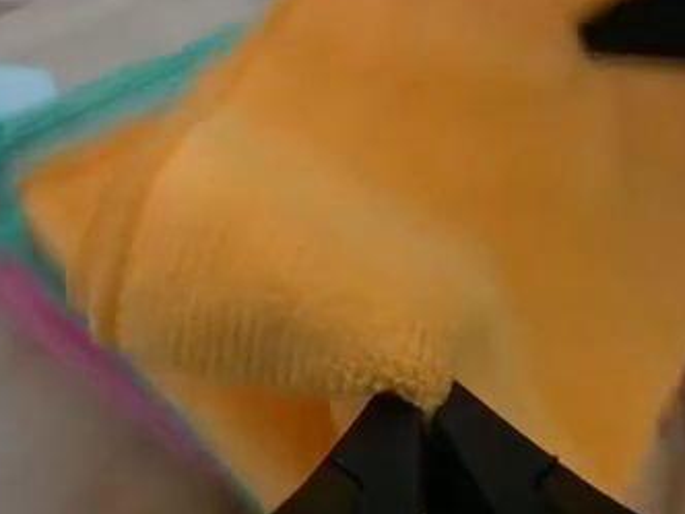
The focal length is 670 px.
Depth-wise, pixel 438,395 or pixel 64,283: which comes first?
pixel 438,395

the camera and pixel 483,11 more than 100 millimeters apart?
yes

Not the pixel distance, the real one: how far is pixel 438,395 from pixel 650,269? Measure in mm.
95

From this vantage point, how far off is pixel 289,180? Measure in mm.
130

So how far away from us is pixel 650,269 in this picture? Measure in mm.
163

